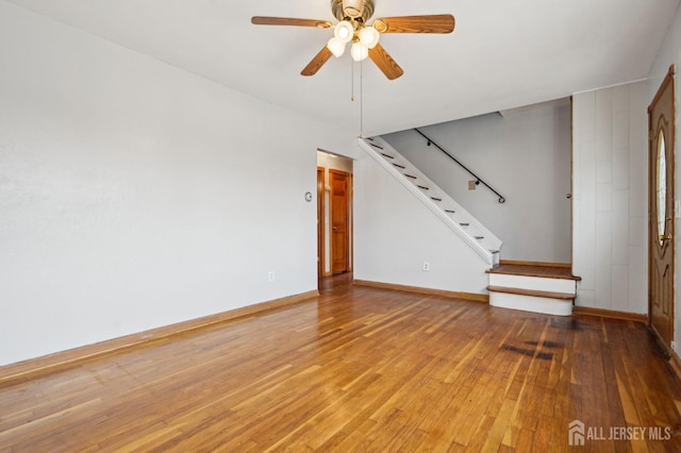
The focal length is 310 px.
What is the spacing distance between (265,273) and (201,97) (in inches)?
85.3

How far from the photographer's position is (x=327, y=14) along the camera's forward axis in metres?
2.32

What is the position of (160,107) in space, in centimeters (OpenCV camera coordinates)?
(-174, -115, 302)

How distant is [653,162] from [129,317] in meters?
5.26

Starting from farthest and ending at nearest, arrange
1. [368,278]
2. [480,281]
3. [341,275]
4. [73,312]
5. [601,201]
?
[341,275], [368,278], [480,281], [601,201], [73,312]

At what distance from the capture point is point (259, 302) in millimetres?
3904

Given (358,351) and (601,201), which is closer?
(358,351)

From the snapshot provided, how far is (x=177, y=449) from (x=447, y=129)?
593 centimetres

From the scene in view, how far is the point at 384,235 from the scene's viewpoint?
541 cm

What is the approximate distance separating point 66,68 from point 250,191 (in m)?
1.92

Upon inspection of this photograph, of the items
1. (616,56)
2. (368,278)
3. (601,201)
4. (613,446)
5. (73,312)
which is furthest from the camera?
(368,278)

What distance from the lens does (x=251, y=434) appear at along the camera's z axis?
62.7 inches

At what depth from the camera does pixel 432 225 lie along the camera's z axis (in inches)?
192

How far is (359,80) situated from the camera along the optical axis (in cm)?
337

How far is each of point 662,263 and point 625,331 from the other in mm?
790

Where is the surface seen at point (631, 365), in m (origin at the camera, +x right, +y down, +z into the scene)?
(2.20, 1.05, 2.36)

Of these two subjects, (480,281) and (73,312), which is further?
(480,281)

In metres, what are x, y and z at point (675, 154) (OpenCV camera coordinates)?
(2.58, -0.55, 2.41)

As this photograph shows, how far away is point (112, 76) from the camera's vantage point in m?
2.71

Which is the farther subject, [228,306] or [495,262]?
[495,262]

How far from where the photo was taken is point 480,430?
1612 mm

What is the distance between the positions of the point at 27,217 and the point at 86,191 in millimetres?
414

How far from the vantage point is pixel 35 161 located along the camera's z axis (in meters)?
2.34
